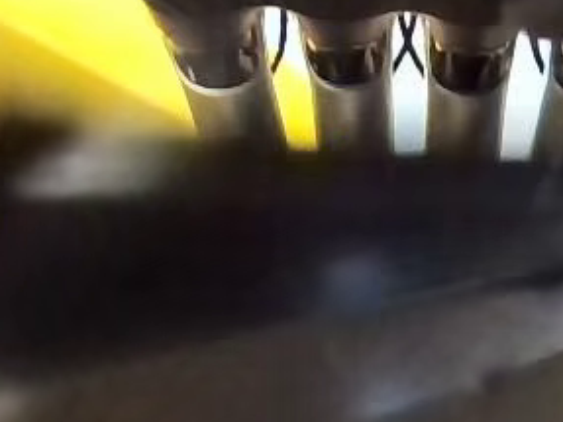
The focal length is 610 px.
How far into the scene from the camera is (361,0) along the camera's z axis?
81mm

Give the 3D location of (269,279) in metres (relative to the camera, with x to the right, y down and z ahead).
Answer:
(-0.002, 0.014, 0.125)

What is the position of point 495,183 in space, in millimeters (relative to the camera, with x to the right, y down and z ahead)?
(43, -6, 122)

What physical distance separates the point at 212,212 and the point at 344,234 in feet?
0.09

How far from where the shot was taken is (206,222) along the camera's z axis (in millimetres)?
112

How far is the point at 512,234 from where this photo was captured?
0.13 meters

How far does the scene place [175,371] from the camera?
0.13 m

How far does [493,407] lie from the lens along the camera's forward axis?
0.14 m

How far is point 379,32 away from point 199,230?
0.146 ft

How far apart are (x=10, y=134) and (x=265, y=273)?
47 mm

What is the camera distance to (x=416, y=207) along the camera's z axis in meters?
0.12

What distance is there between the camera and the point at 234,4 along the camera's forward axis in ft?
0.30

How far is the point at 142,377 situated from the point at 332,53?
0.231 feet

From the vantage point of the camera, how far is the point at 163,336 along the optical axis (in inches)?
4.93

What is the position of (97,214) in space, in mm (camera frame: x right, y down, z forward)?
(-29, 1, 107)

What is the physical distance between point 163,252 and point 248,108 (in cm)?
3.2

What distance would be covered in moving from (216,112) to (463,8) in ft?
0.19

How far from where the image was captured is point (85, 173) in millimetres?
104
